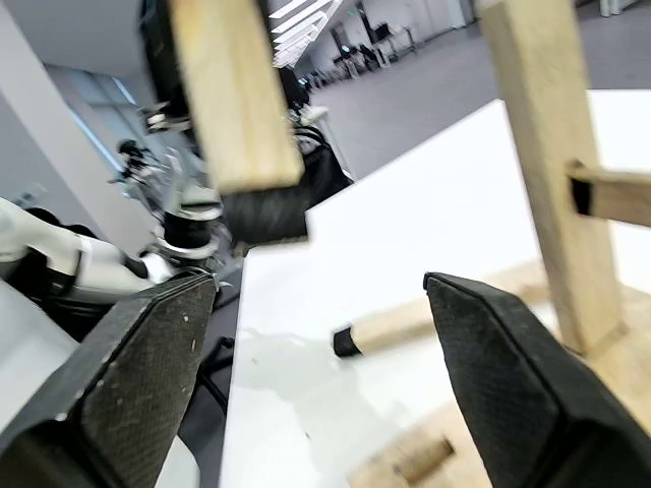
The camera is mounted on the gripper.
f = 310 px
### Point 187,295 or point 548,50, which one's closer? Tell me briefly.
Going with point 187,295.

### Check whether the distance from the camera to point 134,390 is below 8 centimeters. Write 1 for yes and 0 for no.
1

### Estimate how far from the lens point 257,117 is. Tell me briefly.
Roughly 12.5 centimeters.

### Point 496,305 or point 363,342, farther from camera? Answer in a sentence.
Point 363,342, it's more distant.

